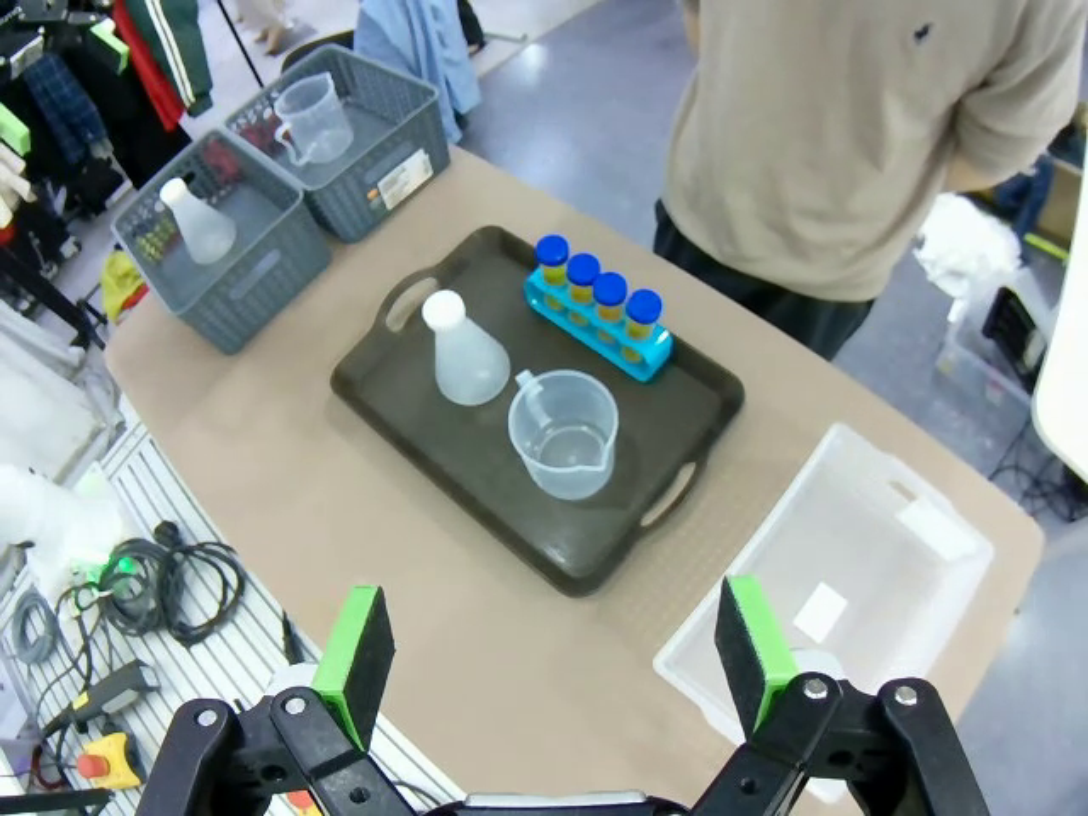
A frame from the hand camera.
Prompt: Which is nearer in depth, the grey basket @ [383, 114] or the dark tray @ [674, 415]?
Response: the dark tray

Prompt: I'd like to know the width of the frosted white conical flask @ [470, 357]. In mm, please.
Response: ~63 millimeters

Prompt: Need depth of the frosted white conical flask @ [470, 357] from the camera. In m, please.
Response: ~0.614 meters

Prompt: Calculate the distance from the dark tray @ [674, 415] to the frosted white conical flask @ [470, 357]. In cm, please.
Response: ~22.2 centimeters

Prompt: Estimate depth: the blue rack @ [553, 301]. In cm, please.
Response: ~67.3 centimeters

